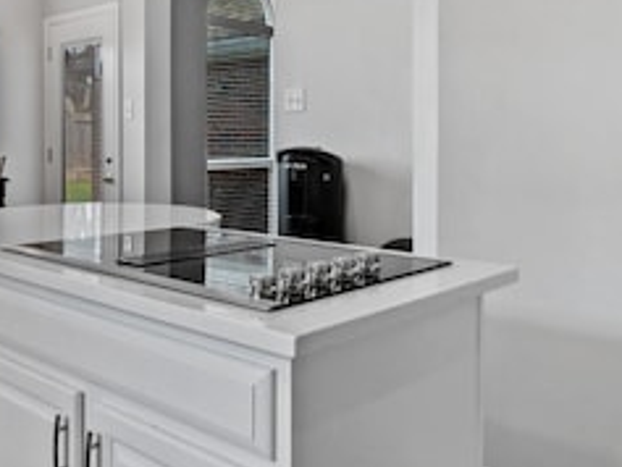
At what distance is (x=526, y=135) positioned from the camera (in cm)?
230

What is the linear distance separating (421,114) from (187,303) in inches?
65.1

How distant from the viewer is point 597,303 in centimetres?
226

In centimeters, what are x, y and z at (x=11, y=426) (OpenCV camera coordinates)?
(-62, 39, 148)

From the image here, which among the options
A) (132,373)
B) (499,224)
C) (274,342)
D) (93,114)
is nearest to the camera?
(274,342)

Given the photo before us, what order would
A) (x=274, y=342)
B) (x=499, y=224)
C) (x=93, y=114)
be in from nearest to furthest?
(x=274, y=342) → (x=499, y=224) → (x=93, y=114)

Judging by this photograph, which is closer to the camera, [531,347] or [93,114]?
[531,347]

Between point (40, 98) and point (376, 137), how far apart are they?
2863 millimetres

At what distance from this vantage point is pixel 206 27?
200 inches

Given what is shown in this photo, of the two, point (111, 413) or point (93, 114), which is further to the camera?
point (93, 114)

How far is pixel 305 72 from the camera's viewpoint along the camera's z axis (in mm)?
3788

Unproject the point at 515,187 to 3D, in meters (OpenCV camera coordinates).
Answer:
(0.59, -0.15, 2.34)

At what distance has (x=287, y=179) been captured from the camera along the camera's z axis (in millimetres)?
3654

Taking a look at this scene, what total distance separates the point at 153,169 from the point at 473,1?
2.77m

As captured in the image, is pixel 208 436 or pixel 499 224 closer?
pixel 208 436

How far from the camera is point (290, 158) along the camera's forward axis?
3.66 metres

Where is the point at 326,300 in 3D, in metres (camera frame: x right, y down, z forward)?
(0.01, 0.10, 1.16)

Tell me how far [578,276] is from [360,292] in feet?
4.12

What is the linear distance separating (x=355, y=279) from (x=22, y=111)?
4.49m

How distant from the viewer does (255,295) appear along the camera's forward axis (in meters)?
1.11

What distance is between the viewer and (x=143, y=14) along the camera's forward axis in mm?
4473

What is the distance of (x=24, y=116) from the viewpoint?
5.09m

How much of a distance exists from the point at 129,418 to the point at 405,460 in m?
0.45
